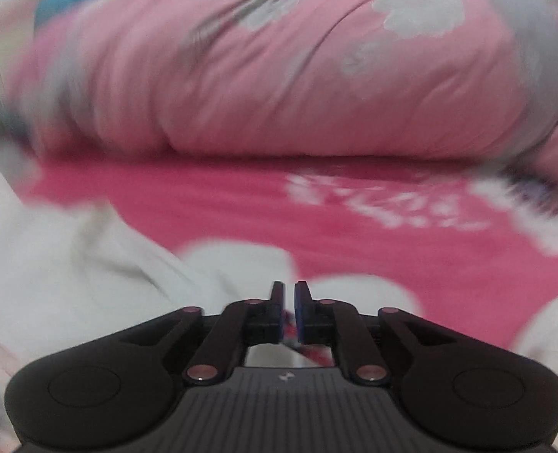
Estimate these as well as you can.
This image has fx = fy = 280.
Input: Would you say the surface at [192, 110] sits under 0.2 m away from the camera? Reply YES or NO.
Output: NO
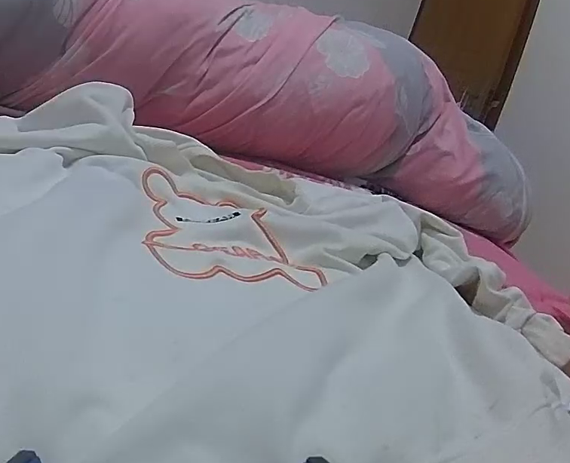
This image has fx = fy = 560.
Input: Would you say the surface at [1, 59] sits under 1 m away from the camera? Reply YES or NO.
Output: YES
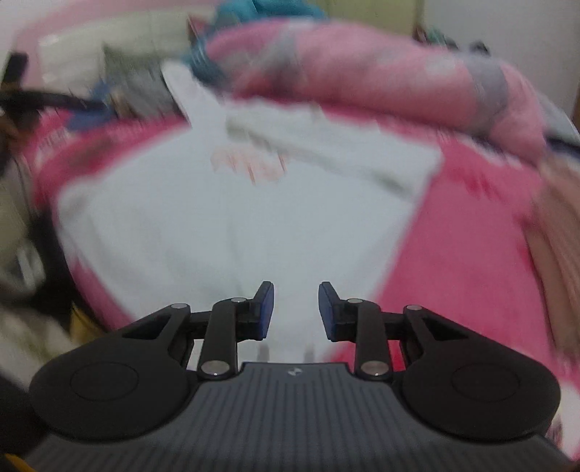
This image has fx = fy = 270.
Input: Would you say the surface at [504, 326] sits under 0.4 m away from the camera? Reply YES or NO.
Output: YES
